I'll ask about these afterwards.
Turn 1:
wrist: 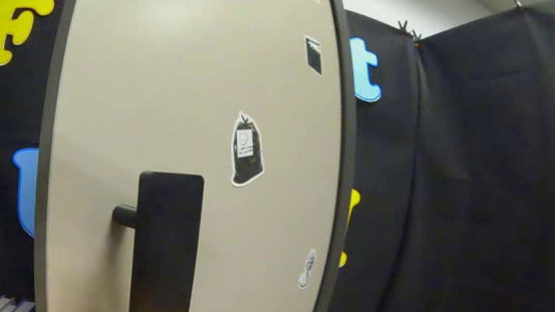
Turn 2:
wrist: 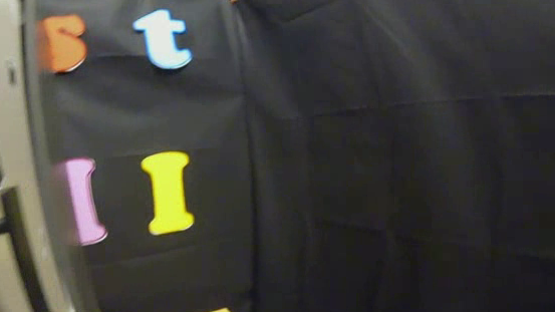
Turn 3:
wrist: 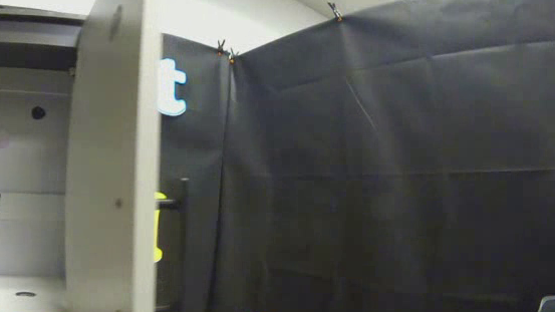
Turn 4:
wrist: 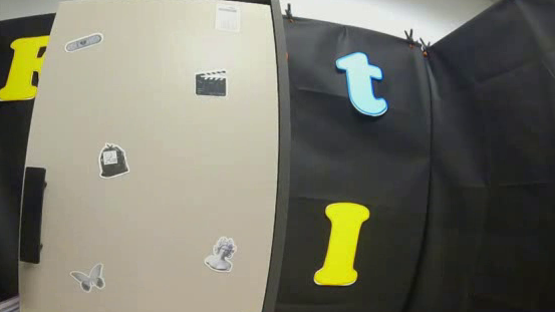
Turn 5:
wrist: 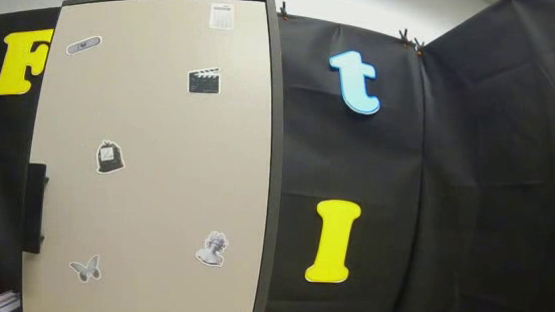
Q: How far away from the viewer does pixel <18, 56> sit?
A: Approx. 0.799 meters
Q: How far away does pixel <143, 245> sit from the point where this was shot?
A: Approx. 0.367 meters
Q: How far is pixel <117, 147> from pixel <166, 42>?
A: Approx. 0.190 meters
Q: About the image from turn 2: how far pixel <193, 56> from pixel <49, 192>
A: Approx. 0.820 meters
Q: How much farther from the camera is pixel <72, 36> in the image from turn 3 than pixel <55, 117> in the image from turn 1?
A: 0.377 meters
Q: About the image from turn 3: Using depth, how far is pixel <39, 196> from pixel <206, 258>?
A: Approx. 0.709 meters
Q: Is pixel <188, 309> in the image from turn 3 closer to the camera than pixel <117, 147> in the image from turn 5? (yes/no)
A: No
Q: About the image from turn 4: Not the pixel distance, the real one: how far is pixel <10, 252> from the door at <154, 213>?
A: Approx. 0.788 meters
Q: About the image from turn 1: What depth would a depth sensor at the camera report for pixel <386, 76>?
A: Approx. 1.109 meters
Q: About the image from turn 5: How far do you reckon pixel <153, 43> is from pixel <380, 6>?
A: Approx. 1.231 meters
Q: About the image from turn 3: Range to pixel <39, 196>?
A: Approx. 0.578 meters
